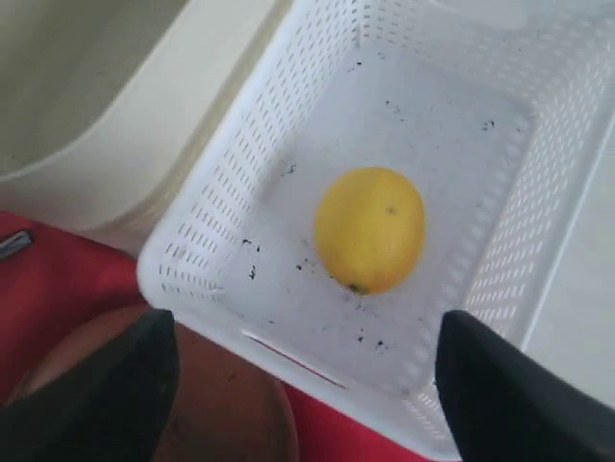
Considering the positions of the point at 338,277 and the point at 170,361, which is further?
the point at 338,277

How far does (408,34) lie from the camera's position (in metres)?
0.290

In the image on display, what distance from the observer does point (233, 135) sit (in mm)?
212

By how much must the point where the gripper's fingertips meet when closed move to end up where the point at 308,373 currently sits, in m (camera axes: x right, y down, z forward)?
(0.000, 0.031, 0.069)

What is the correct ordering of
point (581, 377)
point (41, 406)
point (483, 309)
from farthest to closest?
point (581, 377) → point (483, 309) → point (41, 406)

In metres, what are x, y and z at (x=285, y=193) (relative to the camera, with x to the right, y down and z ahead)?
(-0.012, -0.011, 0.286)

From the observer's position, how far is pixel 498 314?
0.205 metres

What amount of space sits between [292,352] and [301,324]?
3.4 centimetres

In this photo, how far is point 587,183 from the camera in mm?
188

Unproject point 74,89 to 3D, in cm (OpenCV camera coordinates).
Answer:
(-15.2, -8.0, 31.4)

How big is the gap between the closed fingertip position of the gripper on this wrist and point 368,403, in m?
0.087

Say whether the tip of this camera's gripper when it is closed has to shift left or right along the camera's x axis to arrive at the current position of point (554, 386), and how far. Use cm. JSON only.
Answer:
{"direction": "right", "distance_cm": 4.1}

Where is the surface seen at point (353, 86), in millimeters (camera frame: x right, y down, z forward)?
(30, -80, 302)

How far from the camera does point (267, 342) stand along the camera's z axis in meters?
0.221

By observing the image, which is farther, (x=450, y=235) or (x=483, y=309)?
(x=450, y=235)

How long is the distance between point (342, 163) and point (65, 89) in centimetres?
18.9

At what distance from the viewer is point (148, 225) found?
0.771 ft

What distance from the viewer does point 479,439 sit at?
0.317 ft

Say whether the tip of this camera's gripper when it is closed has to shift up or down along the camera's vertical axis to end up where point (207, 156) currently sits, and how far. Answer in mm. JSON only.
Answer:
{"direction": "up", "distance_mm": 57}

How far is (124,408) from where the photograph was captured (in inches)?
3.48

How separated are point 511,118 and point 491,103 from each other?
0.015m

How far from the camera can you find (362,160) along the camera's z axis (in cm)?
28.9

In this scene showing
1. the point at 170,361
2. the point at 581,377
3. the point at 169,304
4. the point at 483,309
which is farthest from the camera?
the point at 581,377

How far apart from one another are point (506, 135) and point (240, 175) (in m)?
0.163

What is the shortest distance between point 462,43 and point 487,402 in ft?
0.769

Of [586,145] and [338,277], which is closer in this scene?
[586,145]

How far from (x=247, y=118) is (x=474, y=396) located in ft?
0.514
